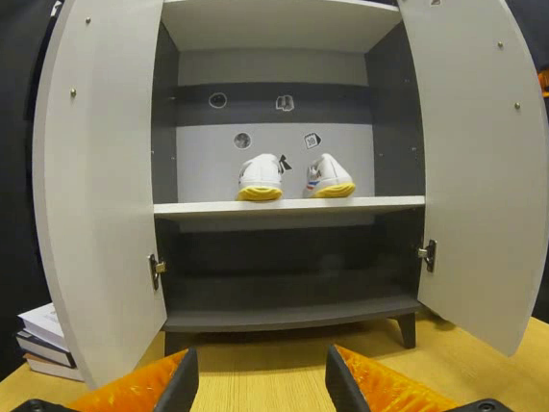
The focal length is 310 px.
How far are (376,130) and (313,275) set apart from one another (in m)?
0.402

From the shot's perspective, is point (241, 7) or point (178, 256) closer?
point (241, 7)

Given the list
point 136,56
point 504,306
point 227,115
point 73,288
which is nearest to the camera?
point 73,288

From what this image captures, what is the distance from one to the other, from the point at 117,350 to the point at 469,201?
46.0cm

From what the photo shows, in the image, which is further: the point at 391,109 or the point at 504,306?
the point at 391,109

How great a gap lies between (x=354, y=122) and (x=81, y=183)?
0.638m

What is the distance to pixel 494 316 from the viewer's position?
0.279 metres

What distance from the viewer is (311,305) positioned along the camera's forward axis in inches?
18.40

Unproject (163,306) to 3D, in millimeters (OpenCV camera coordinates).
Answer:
(-171, 174, 429)

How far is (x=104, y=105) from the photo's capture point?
0.266 meters

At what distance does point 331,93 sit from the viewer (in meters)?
0.695

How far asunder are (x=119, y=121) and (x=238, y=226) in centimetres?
39.6

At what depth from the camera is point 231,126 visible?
686mm

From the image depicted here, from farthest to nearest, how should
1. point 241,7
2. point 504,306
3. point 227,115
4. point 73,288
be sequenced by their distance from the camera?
point 227,115
point 241,7
point 504,306
point 73,288

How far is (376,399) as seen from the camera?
0.089 metres

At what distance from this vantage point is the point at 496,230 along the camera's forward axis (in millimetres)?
291

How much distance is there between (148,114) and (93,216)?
231 mm

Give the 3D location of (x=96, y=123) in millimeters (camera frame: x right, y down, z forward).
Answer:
(-172, -92, 253)

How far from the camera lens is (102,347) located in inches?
8.89

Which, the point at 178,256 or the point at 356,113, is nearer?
the point at 178,256

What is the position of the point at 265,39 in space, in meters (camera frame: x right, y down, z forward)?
(-0.019, -0.423, 0.598)

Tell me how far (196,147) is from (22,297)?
0.673 metres

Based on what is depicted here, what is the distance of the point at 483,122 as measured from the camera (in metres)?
0.300
